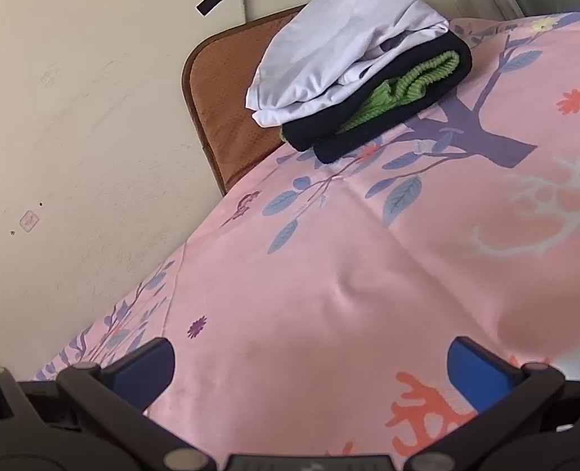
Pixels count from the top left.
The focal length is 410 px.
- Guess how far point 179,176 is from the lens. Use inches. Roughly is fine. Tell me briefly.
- It's 22 inches away.
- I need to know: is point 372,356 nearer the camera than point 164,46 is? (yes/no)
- Yes
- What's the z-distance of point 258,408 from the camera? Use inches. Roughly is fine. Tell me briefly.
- 8 inches or so.
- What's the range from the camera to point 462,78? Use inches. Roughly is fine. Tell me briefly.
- 12 inches from the camera.
